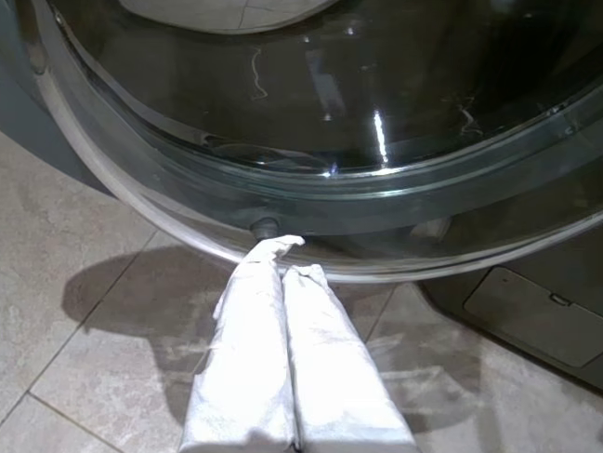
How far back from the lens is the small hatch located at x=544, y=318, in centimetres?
The small hatch located at x=544, y=318 sits about 71.5 cm away.
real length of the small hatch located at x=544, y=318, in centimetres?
Probably 16.0 cm.
